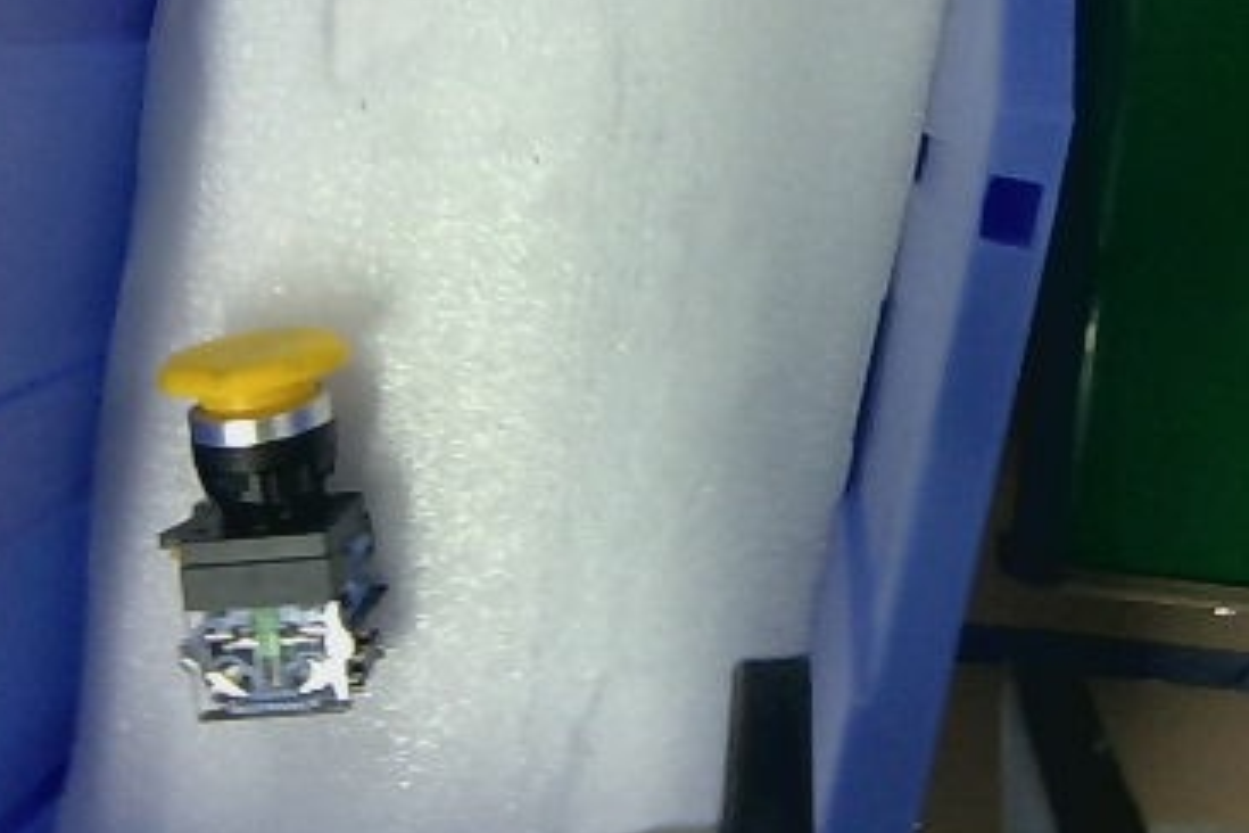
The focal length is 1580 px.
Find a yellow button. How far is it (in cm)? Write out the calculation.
Location: (243, 377)
Edge pixels: (166, 389), (344, 359)
Apparent size = √((344 - 166)² + (389 - 359)²) = 181 px
Real size ≈ 3.5 cm
Depth = focal length · real size / apparent size = 1580 · 3.5 / 181 = 30.6 cm
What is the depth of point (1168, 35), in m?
0.305
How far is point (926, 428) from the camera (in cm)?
25.0
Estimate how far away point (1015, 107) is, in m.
0.242
